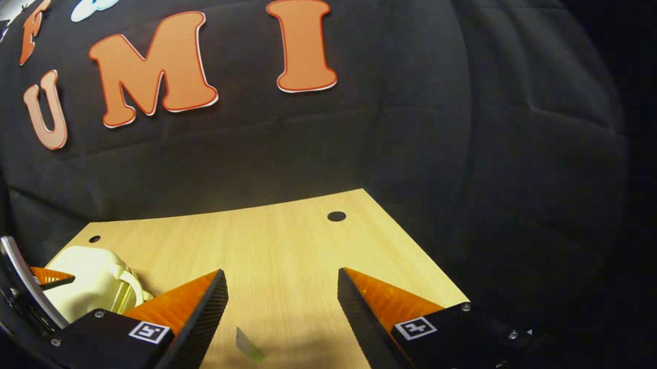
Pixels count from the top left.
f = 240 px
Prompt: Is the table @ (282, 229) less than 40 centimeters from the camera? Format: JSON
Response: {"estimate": false}

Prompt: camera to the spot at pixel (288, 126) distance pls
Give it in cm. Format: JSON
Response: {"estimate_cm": 63.1}

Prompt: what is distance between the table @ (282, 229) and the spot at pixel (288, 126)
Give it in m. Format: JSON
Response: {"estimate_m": 0.324}

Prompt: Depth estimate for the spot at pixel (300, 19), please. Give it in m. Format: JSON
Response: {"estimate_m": 0.472}

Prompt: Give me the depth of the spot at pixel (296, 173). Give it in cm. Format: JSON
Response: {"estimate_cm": 72.2}

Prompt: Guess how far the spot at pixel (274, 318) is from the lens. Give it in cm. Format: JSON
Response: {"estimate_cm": 36.1}

